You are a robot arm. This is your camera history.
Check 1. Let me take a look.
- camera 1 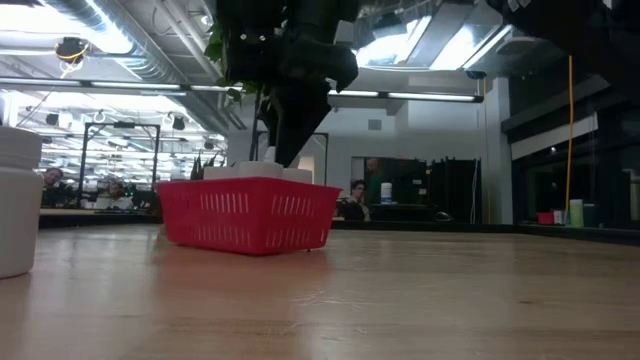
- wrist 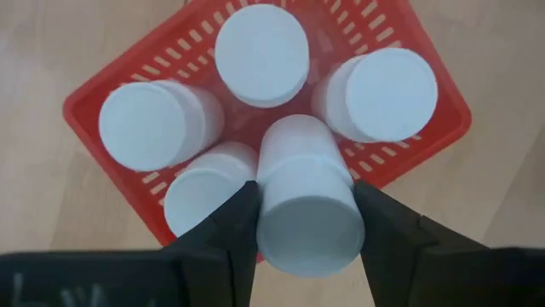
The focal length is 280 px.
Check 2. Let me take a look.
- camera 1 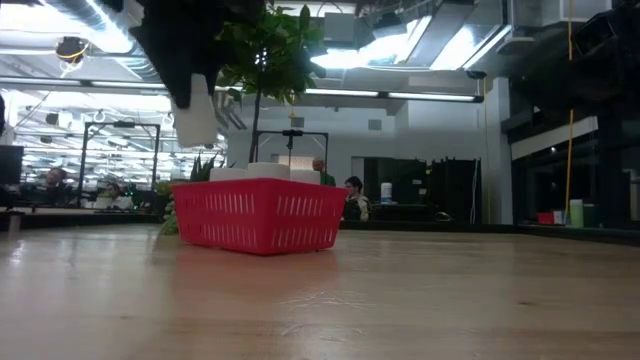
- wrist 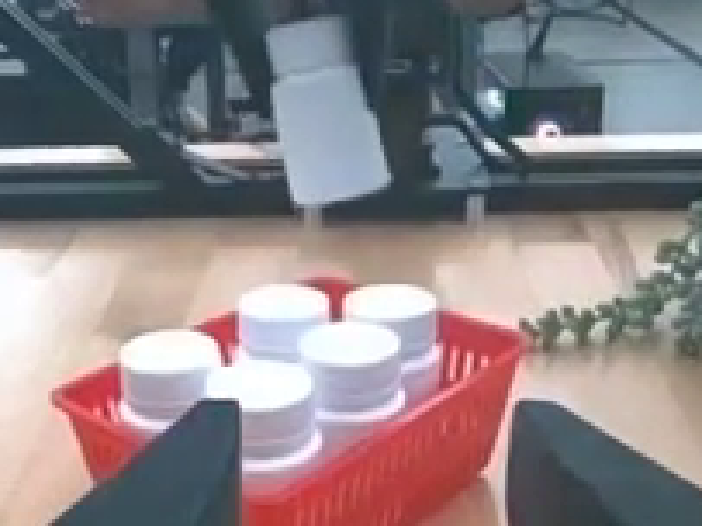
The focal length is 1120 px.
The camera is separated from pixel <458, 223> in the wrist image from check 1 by 19 cm.
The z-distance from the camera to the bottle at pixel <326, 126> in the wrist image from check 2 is 45 cm.
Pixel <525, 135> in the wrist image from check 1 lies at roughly 18 cm from the camera.
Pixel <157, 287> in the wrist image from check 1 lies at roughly 4 cm from the camera.
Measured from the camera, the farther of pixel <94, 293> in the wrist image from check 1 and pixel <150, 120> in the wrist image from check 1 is pixel <150, 120> in the wrist image from check 1.
